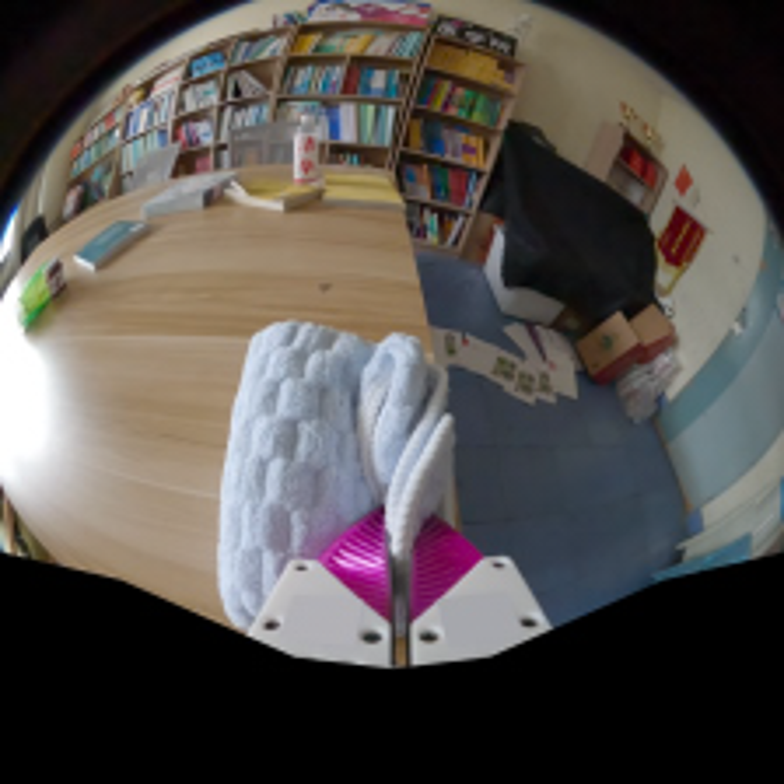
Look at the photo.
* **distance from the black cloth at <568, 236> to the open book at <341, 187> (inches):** 57
